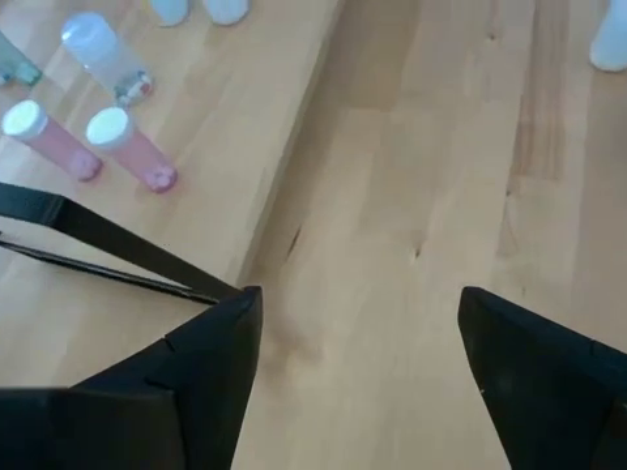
In the tool frame, the white bottle @ (623, 25)'s up/down displacement from the approach line is 0.094 meters up.
In the tool frame, the pink bottle @ (28, 124)'s up/down displacement from the approach line is 0.034 meters up.
The pink bottle @ (28, 124) lies to the gripper's left.
Projected onto the approach axis, the distance from the fingertips to the pink bottle @ (28, 124) comes to 0.171 meters.
Taken left-right from the claw, the white bottle @ (623, 25) is located 0.190 meters to the right.
Measured along the approach axis, the fingertips are short of the white bottle @ (623, 25) by 0.214 meters.
